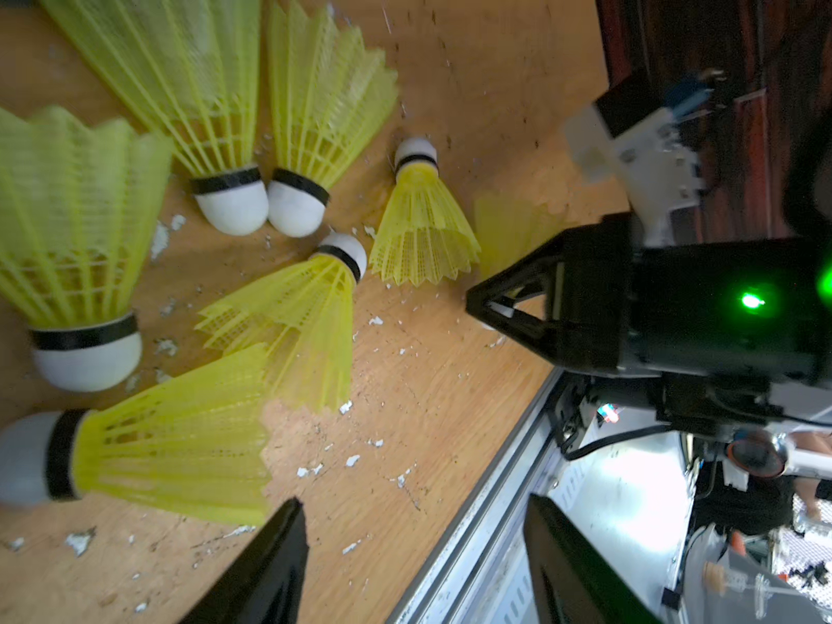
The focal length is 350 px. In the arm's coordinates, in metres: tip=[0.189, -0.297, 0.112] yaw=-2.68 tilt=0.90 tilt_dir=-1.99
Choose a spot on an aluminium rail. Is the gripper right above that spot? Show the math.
Aluminium rail: pixel (483, 514)
Where the gripper would land: (407, 512)
Gap right in the picture ≈ 0.178 m
Gap up in the picture ≈ -0.092 m
Picture right, in the arm's axes = (cos(yaw), sin(yaw)) = (cos(-2.68), sin(-2.68)) = (-0.895, -0.445)
Picture up, in the arm's axes = (-sin(yaw), cos(yaw)) = (0.445, -0.895)
Move = gap right × picture right + gap up × picture up = 0.178 × (-0.895, -0.445) + (-0.092) × (0.445, -0.895) = (-0.200, 0.003) m
Goal = tip + move = (0.189, -0.297) + (-0.200, 0.003) = (-0.011, -0.294) m
Distance to move = √((-0.200)² + 0.003²) = 0.200 m
Lined up (within 0.02 m)? 0.200 ≥ 0.02, so no
